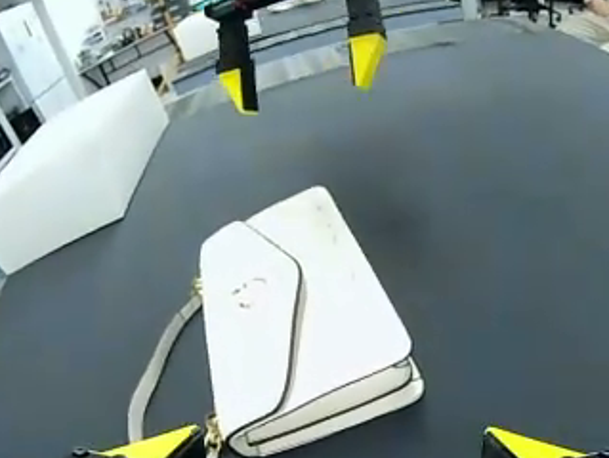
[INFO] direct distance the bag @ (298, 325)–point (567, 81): 66 cm
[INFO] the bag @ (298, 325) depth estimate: 27 cm
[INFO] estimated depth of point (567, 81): 58 cm
